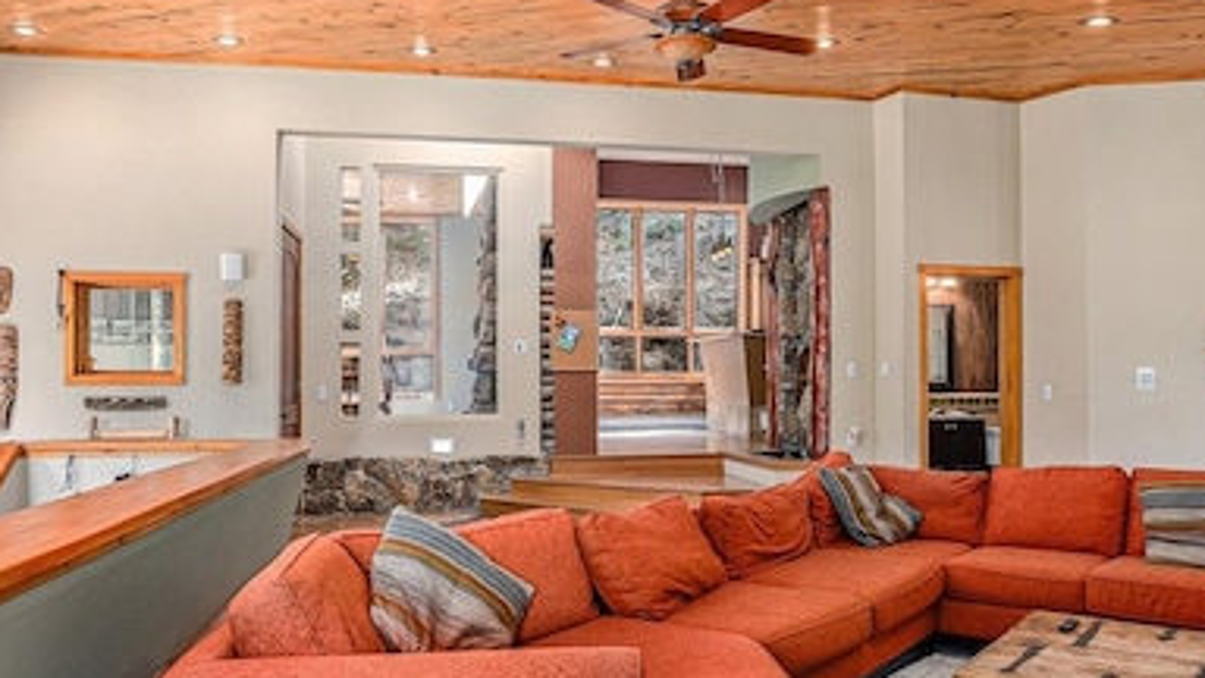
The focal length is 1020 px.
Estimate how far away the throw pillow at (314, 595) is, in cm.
239.1
